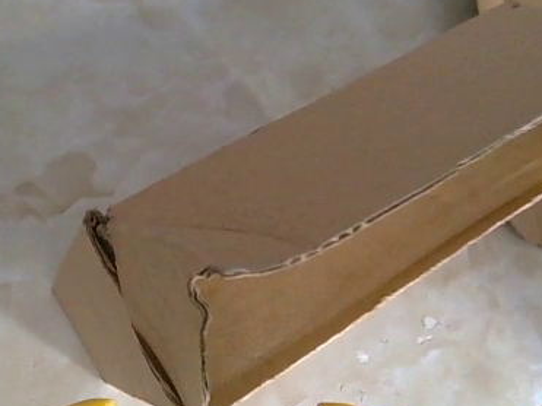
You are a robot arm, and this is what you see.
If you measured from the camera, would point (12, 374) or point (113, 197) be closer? point (12, 374)
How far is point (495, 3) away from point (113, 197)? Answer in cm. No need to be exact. 28
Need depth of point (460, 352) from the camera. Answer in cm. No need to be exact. 33
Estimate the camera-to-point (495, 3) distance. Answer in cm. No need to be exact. 39
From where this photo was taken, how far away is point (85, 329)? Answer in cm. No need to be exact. 23
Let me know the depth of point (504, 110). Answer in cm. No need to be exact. 14
